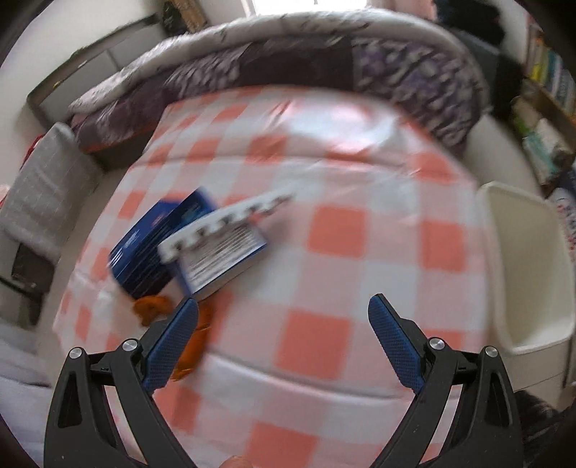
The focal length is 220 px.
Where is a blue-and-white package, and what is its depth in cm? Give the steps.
Pixel: (220, 259)
Edge pixels: (206, 238), (233, 278)
Apparent size = √((233 − 206)² + (278 − 238)²) = 48 px
True size ≈ 4.8 cm
Distance = focal length × true size / apparent size = 220 × 4.8 / 48 = 22.0 cm
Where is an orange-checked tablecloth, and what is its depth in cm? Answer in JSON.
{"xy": [335, 252], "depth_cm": 20.4}
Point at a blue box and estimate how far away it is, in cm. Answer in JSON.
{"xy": [151, 248], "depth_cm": 21.0}
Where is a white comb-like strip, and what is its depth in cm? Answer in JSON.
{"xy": [223, 223], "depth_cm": 20.9}
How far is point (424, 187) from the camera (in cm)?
21.3
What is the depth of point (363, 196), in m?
0.23
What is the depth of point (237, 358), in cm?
17.5
